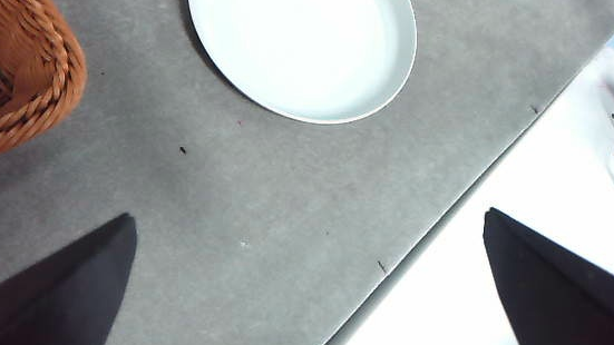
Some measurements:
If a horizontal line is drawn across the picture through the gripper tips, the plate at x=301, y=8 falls above it.
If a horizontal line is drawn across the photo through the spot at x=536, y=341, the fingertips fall above it.
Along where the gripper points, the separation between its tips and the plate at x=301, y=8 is 298 millimeters.
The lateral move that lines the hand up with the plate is 9 millimeters to the left.
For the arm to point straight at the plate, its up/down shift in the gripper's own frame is 1 millimeter up.
